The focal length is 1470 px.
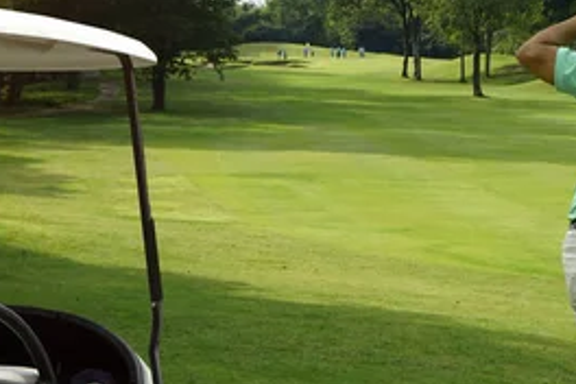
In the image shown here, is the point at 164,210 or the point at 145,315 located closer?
the point at 145,315

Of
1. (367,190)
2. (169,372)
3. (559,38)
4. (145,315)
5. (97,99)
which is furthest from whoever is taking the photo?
(97,99)

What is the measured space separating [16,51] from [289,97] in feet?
209

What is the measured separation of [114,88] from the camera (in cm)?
6940

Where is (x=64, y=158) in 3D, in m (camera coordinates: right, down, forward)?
(-5.56, -0.86, 37.25)

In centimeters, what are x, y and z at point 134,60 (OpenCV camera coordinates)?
(-55, -47, 529)

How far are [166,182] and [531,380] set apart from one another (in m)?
22.2

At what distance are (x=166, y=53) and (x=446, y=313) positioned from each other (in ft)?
145

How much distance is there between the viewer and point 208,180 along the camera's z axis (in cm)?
3247

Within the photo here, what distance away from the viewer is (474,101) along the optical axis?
68.3 m

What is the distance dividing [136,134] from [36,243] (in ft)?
42.5

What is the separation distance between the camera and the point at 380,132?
4909 centimetres

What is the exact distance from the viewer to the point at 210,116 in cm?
5615

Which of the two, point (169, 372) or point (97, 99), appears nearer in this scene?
point (169, 372)

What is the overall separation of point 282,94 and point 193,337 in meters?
60.1

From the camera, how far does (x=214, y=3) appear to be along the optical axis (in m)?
59.1

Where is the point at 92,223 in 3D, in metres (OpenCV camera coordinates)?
(-2.86, 0.46, 21.99)

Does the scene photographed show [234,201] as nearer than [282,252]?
No

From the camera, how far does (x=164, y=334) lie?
36.1 feet

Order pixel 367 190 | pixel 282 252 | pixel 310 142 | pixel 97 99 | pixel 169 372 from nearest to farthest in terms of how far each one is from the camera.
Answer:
pixel 169 372, pixel 282 252, pixel 367 190, pixel 310 142, pixel 97 99

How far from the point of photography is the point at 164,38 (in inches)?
2220

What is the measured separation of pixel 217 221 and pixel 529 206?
6783 millimetres

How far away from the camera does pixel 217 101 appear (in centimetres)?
6511
